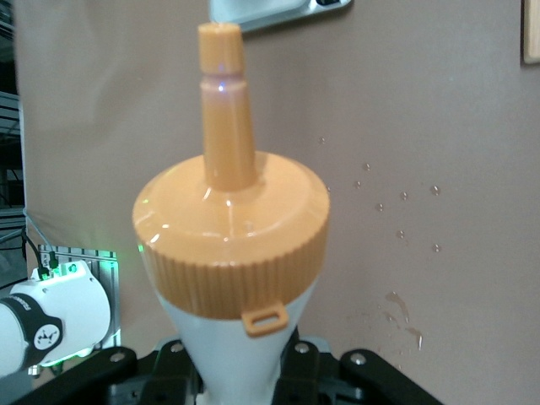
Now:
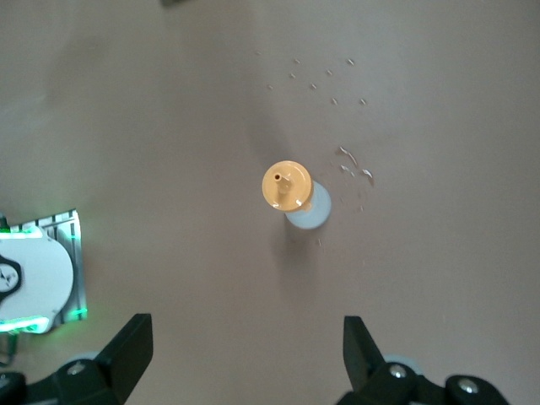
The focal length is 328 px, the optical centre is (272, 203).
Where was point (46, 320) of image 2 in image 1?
[87, 349]
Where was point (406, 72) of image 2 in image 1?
[505, 228]
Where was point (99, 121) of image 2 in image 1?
[142, 167]
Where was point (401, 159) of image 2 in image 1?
[462, 331]
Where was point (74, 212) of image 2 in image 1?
[114, 254]
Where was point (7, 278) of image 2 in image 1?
[49, 337]
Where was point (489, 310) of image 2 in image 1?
out of view
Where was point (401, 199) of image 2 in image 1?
[448, 375]
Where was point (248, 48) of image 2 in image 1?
[312, 130]
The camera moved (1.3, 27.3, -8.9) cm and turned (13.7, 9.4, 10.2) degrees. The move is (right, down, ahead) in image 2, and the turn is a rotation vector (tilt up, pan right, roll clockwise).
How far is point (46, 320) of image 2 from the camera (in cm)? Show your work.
Match in image 1: (87, 349)
Lens distortion: small
Without the rotation = (87, 349) rotated by (-13.7, -9.4, -10.2) degrees = (12, 533)
Disparity in y = 533 - 320 = 213 px
Pixels from centre = 533 - 203 = 330 px
Depth = (focal length * move down - pixels from centre * move ahead) / disparity = (328 * 27.3 - 330 * (-8.9)) / 213 = (8954.4 - (-2937)) / 213 = 11891.4 / 213 = 55.8 cm
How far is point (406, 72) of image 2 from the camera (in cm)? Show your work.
Match in image 1: (505, 228)
Lens distortion: small
Without the rotation = (505, 228) rotated by (-13.7, -9.4, -10.2) degrees = (445, 268)
Disparity in y = 268 - 72 = 196 px
Pixels from centre = 268 - 203 = 65 px
Depth = (focal length * move down - pixels from centre * move ahead) / disparity = (328 * 27.3 - 65 * (-8.9)) / 196 = (8954.4 - (-578.5)) / 196 = 9532.9 / 196 = 48.6 cm
